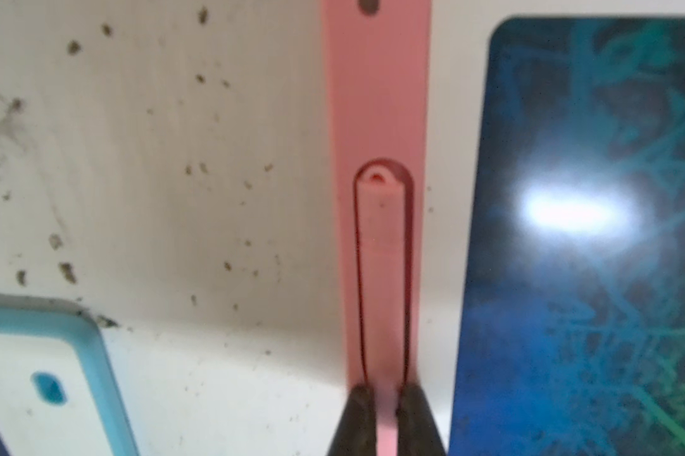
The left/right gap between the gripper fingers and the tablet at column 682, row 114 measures 4.6 centimeters to the right.
